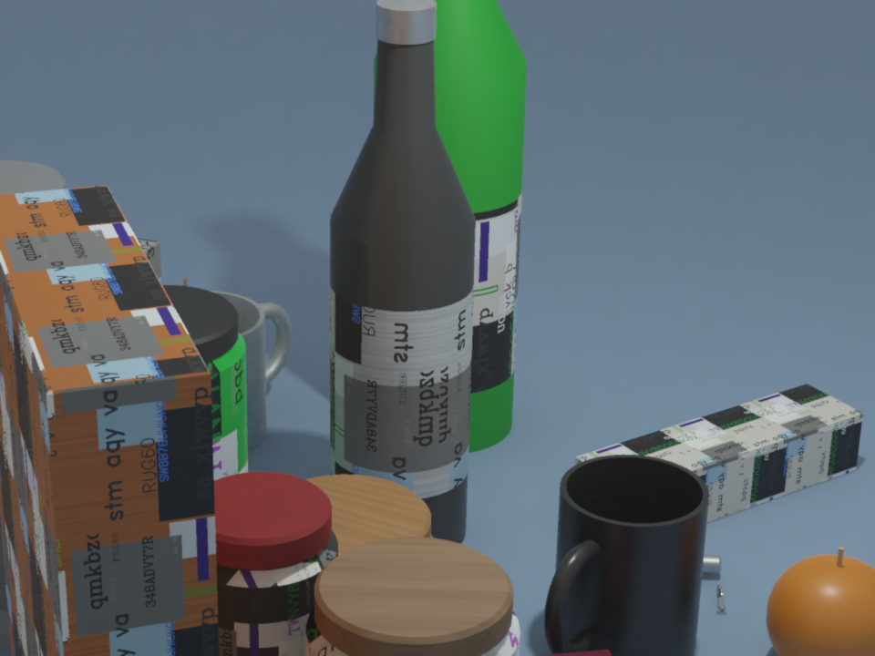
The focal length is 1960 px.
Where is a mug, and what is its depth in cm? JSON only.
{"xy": [628, 563], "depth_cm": 93.7}
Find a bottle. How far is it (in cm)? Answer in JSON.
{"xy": [404, 288], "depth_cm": 99.7}
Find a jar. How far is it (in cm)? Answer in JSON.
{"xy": [269, 560], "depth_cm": 79.1}
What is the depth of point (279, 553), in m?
0.791
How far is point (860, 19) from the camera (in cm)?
211.2
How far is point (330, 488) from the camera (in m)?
0.939
